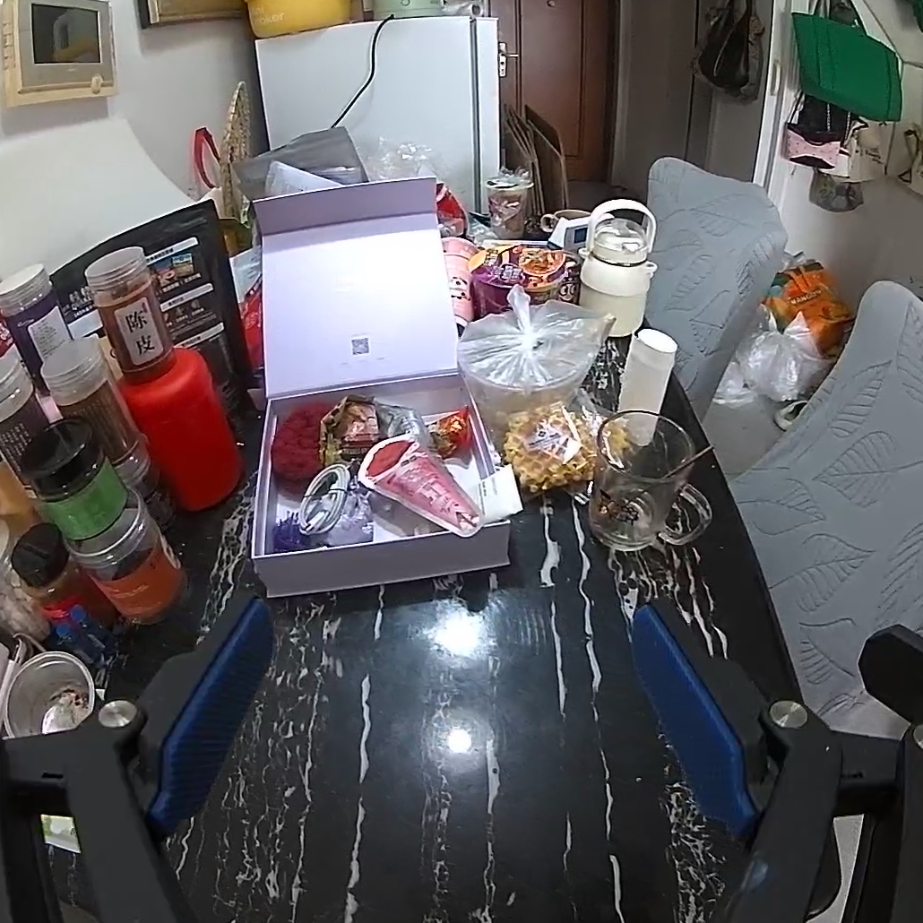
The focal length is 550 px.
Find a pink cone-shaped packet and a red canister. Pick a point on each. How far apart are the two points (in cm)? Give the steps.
Pink cone-shaped packet: at (402, 470), depth ≈ 51.1 cm
Red canister: at (178, 409), depth ≈ 47.1 cm
Gap in the image plane ≈ 21.7 cm
Depth gap = 51.1 − 47.1 = 4.0 cm
Total distance = √(gap in the image plane² + depth gap²) = √(21.7² + 4.0²) = 22.1 cm
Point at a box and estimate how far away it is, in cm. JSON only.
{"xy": [357, 297], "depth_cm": 62.0}
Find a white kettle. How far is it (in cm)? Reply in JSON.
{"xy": [616, 276], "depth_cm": 68.8}
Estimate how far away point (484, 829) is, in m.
0.323
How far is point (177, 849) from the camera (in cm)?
29.9
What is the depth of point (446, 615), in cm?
45.8
